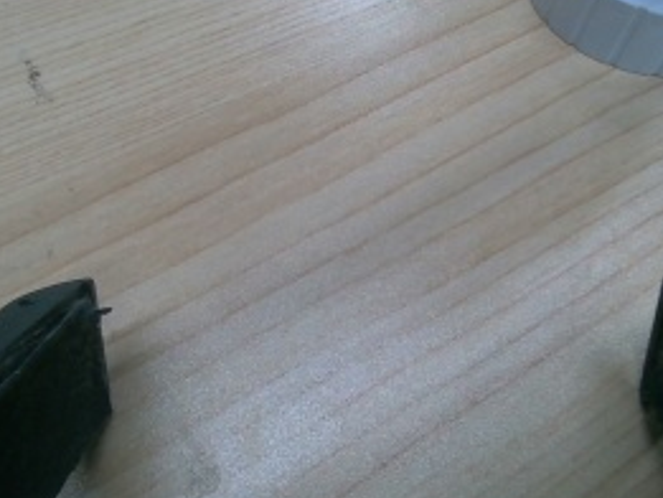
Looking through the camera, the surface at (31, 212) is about 0.110 metres away.
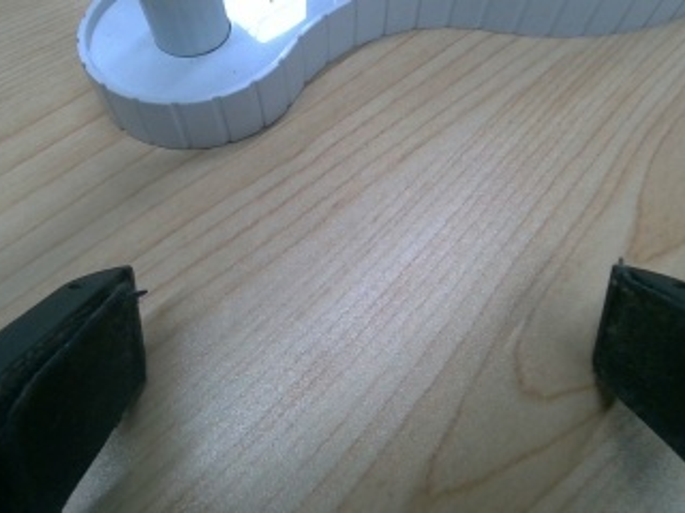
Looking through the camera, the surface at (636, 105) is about 0.131 metres away.
